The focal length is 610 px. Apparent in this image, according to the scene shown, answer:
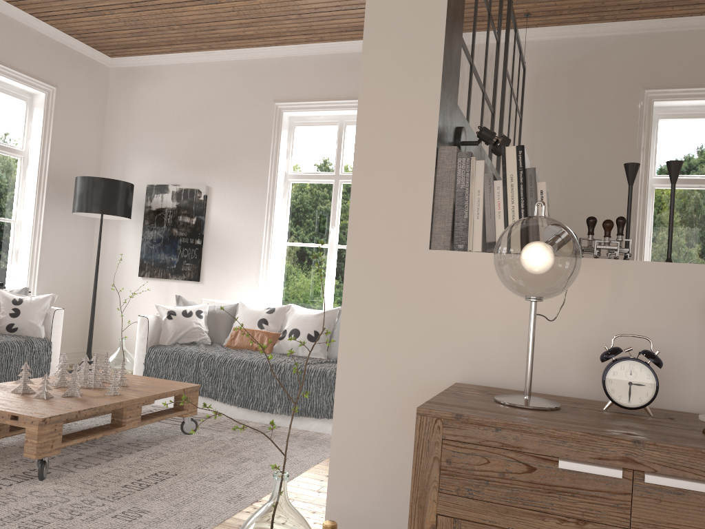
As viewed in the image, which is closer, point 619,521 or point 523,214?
point 619,521

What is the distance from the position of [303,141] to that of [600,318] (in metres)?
4.56

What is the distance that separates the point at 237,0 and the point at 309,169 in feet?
5.17

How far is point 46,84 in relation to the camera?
5.54 metres

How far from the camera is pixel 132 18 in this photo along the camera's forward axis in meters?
5.16

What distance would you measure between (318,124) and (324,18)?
101 centimetres

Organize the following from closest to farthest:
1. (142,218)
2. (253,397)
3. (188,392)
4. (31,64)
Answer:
(188,392) < (253,397) < (31,64) < (142,218)

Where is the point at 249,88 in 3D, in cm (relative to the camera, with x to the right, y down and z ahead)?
(-96, -164, 568)

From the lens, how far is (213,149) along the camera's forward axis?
5780 millimetres

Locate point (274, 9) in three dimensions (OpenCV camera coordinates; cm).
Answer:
(-61, -200, 479)

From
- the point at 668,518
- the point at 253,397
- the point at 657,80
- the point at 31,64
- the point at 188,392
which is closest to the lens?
the point at 668,518

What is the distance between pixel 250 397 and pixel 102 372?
101cm

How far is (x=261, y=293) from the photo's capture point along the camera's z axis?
5.51 metres

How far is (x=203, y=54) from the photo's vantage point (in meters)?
5.82

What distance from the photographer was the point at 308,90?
5.48 m

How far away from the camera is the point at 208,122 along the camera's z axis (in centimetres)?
582

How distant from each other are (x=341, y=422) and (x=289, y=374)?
8.14 ft

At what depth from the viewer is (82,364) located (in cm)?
351

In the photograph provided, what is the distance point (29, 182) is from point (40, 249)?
620 millimetres

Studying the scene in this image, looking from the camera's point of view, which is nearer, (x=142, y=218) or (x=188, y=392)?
(x=188, y=392)

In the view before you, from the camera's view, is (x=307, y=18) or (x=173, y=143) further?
(x=173, y=143)

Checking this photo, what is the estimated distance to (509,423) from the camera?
1087mm

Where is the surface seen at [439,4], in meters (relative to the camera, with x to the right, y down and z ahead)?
(0.23, -0.69, 1.62)
